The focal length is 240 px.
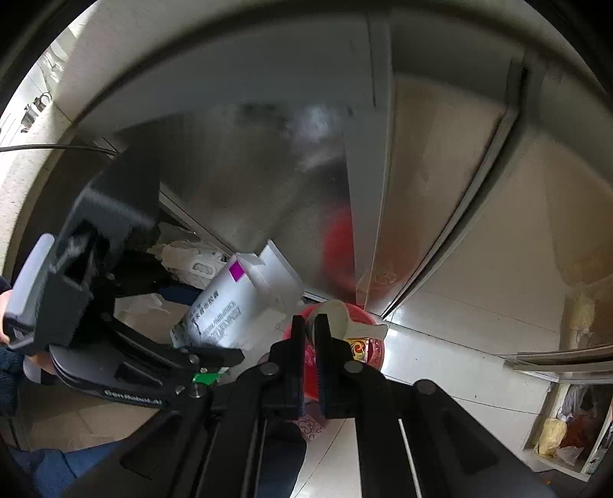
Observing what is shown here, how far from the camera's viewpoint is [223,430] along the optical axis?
0.151 ft

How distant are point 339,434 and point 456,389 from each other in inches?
15.75

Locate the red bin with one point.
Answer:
(367, 344)

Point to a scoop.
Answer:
[337, 313]

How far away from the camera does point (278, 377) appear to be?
73 millimetres

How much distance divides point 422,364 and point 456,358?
4.89 inches

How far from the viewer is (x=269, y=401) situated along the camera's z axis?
0.06 m

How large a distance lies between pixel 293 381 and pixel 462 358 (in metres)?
0.78

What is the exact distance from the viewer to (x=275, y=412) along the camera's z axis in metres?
0.06

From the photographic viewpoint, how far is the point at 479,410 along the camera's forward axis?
0.51 m

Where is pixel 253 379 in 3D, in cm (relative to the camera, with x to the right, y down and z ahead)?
(-1.8, 3.9, 6.9)

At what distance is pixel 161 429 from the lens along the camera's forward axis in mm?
45

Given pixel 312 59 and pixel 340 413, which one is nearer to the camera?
pixel 312 59

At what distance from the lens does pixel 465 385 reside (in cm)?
55.9

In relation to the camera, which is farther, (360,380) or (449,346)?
(449,346)

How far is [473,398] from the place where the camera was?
53.4 cm

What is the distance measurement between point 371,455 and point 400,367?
0.71 metres

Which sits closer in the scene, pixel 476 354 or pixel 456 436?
pixel 456 436

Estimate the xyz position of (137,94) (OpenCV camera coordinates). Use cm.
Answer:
(-7.4, -7.3, 6.2)
